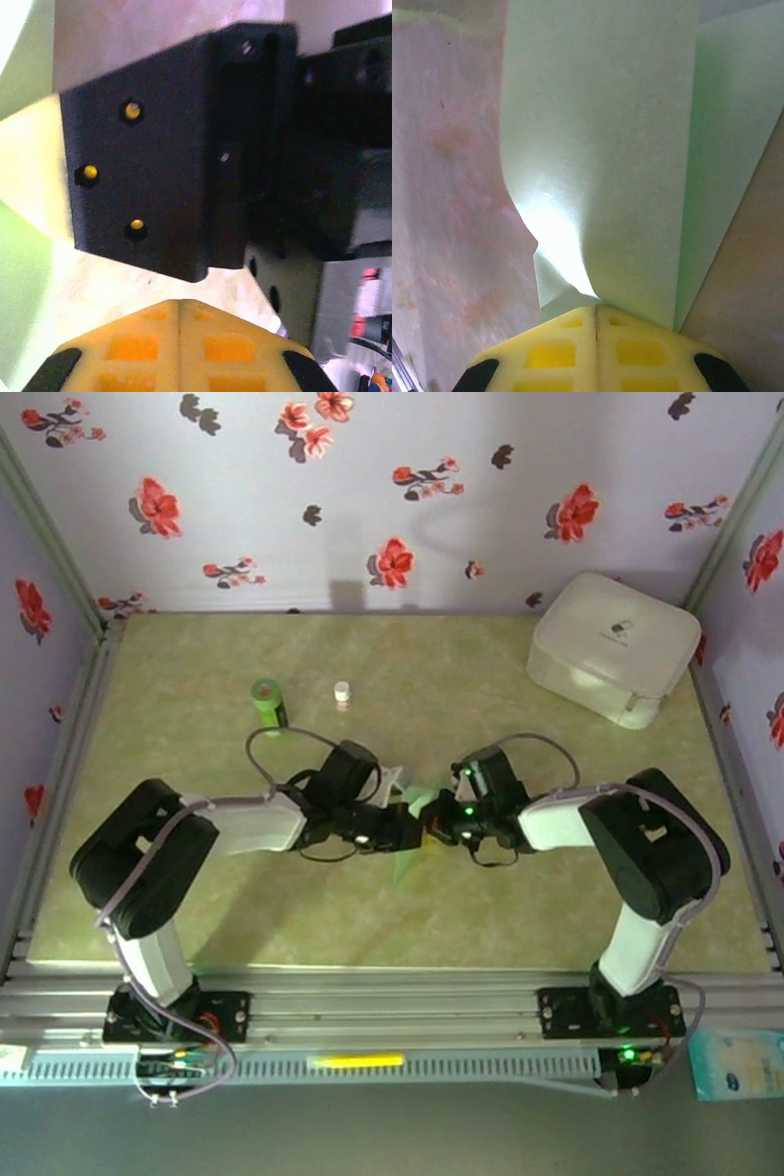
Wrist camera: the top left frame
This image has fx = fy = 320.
camera depth of the spot at (18, 278) (cm): 10.3
Euclidean distance the spot at (336, 319) to the spot at (18, 278) (cm): 9.5
depth at the spot at (287, 24) (cm): 7.2
